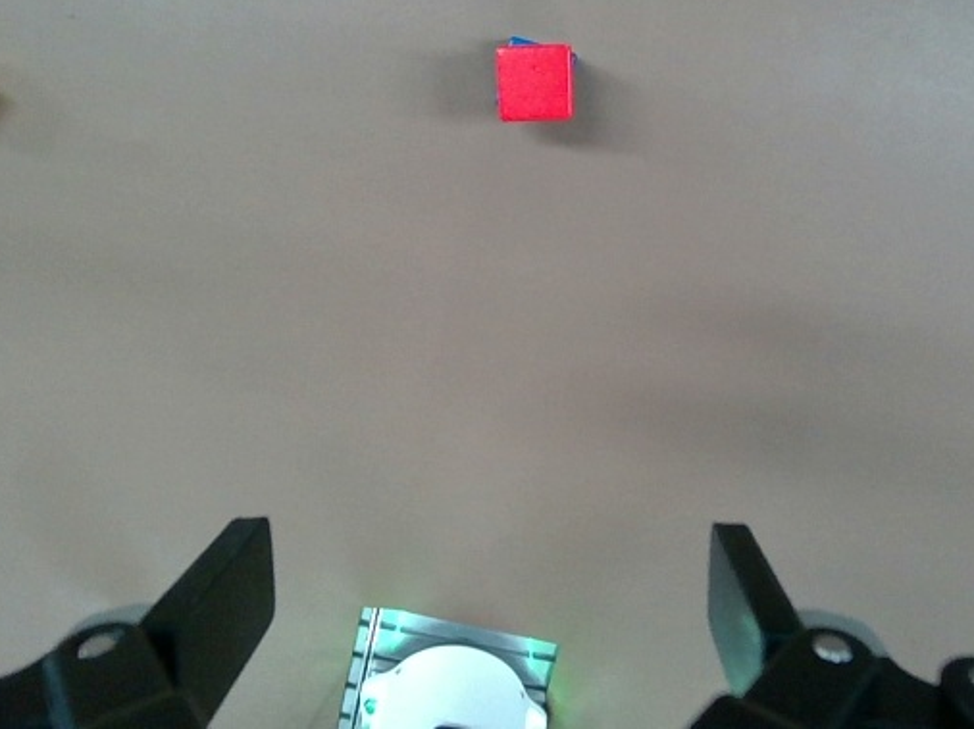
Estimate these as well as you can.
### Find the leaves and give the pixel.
I don't see the leaves anywhere in the frame.

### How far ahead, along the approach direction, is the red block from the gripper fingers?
0.359 meters

